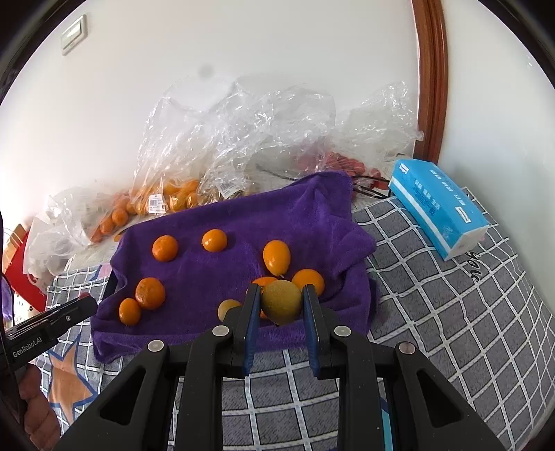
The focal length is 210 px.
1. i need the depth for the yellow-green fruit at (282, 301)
Approx. 10.5 cm
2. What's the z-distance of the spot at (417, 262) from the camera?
Approx. 21.9 cm
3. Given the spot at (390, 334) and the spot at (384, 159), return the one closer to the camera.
The spot at (390, 334)
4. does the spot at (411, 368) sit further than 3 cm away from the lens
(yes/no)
Yes
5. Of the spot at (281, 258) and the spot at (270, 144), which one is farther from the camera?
The spot at (270, 144)
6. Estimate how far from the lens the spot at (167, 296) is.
Approx. 24.3 cm
